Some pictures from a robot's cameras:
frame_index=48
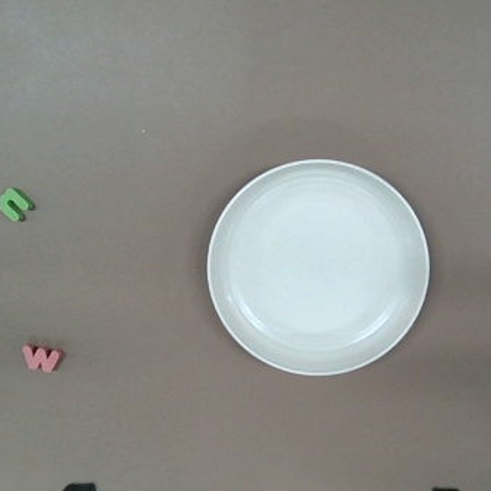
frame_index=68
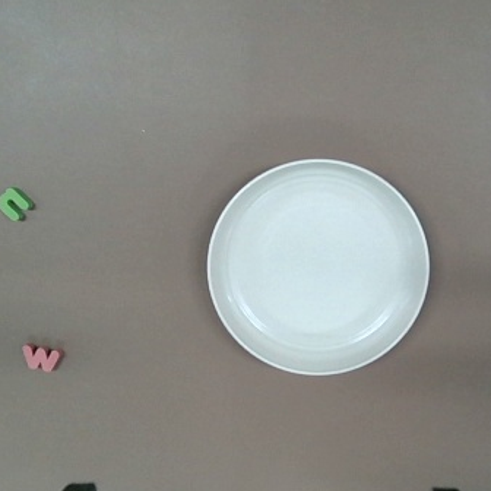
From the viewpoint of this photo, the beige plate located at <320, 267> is 20.7 inches away.
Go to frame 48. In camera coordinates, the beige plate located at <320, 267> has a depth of 20.7 inches.
